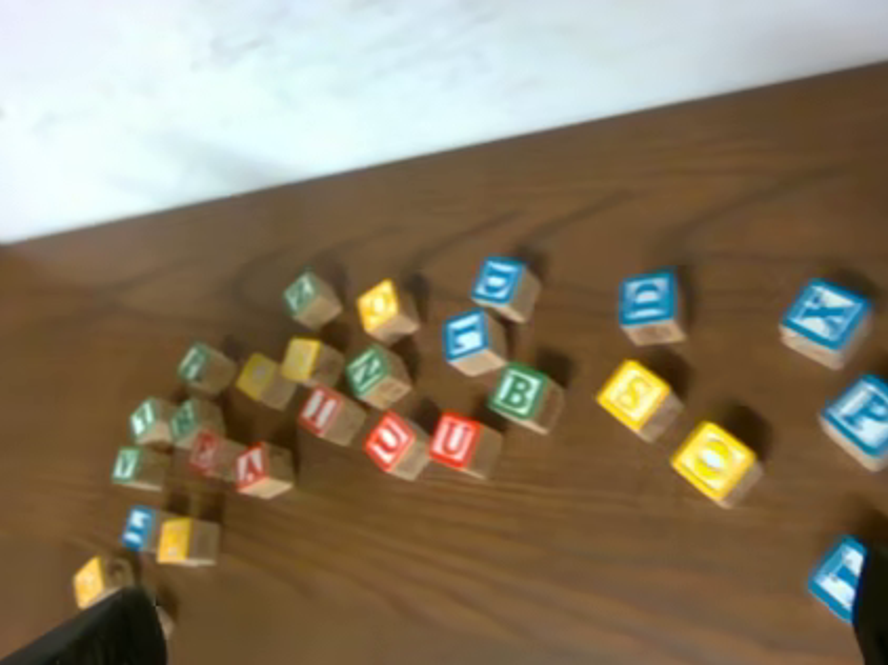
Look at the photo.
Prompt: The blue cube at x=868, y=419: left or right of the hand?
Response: right

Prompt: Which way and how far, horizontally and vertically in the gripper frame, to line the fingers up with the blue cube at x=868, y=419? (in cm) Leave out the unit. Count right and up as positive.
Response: 17.4, -7.7

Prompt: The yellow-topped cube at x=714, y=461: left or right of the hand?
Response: right

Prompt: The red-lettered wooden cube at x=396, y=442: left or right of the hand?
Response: left

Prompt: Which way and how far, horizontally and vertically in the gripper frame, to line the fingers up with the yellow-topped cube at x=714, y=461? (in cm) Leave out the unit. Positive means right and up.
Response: 11.2, -10.9

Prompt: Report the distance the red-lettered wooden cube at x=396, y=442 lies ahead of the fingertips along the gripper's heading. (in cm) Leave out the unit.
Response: 30.8

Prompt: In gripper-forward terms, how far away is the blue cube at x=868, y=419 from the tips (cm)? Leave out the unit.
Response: 20.4

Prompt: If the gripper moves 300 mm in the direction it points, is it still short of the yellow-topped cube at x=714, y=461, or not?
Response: no

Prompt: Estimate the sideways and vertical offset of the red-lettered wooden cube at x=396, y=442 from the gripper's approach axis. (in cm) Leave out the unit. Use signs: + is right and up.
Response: -5.9, -15.0

